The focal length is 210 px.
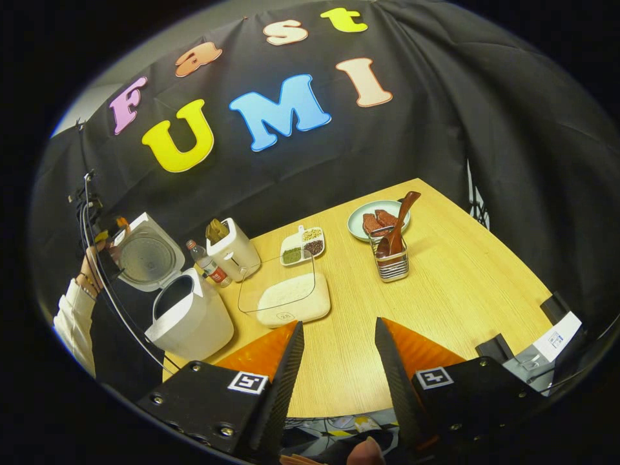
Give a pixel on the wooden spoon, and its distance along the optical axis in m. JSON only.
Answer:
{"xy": [400, 222], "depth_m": 0.423}

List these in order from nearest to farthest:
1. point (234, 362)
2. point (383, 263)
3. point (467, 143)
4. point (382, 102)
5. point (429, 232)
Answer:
point (234, 362)
point (383, 263)
point (429, 232)
point (467, 143)
point (382, 102)

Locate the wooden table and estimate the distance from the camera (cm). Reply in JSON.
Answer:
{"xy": [476, 285], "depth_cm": 32.6}

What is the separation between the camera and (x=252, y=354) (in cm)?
9.7

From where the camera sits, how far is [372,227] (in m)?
0.604

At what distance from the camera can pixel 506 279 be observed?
28.8 centimetres

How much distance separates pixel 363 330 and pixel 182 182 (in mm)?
908

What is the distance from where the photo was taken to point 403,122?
2.341ft

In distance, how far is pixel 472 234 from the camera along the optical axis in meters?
0.428

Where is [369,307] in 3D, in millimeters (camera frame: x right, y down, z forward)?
(128, 186, 416)

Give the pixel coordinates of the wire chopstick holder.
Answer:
(392, 263)

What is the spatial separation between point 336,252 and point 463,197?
728 millimetres

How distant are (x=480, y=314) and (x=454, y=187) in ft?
2.409

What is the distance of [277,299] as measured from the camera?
1.698 feet

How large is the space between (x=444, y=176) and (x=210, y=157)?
3.333ft

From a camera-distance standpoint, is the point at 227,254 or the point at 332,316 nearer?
the point at 332,316

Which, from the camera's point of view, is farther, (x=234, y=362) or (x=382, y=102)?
(x=382, y=102)

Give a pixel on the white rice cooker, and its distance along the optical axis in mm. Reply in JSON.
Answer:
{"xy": [185, 310], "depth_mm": 368}

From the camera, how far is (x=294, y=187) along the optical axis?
86.6cm

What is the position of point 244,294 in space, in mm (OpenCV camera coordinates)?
(-178, 182, 511)

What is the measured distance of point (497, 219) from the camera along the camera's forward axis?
0.596 metres
